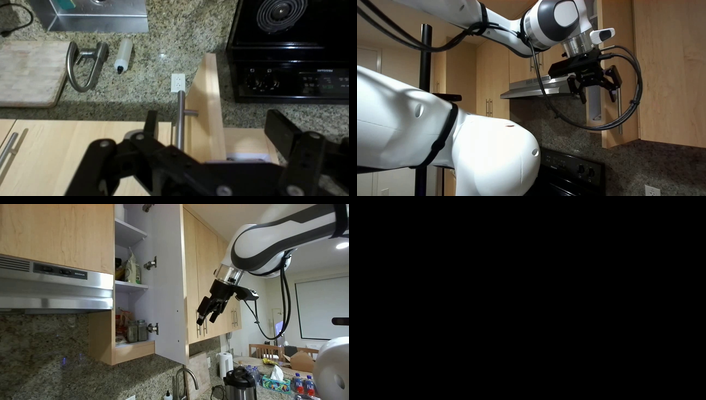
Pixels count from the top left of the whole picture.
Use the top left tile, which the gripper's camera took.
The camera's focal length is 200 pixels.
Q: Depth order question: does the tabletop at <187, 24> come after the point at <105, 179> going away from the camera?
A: yes
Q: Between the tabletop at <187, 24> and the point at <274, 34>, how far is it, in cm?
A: 40.5
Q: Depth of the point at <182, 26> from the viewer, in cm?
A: 97.5
